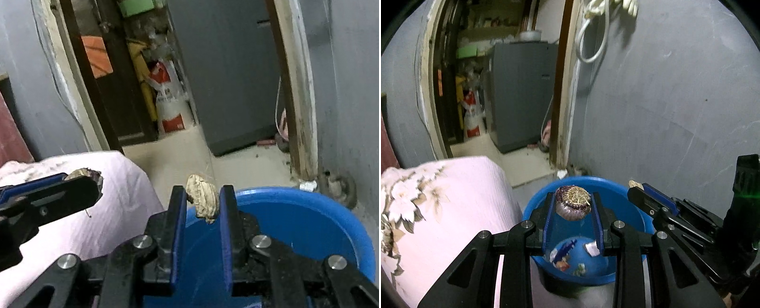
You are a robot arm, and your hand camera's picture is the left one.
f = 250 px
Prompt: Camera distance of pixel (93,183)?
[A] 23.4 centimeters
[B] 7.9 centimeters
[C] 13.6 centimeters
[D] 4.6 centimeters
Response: C

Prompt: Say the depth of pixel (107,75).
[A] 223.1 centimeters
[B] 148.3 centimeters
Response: B

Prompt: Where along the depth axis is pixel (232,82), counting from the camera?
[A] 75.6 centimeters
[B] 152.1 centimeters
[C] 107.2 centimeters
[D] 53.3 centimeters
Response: C

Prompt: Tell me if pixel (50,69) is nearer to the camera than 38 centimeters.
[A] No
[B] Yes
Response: A

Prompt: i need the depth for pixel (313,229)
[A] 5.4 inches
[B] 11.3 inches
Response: B

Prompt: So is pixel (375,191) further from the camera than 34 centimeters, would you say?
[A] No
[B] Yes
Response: B

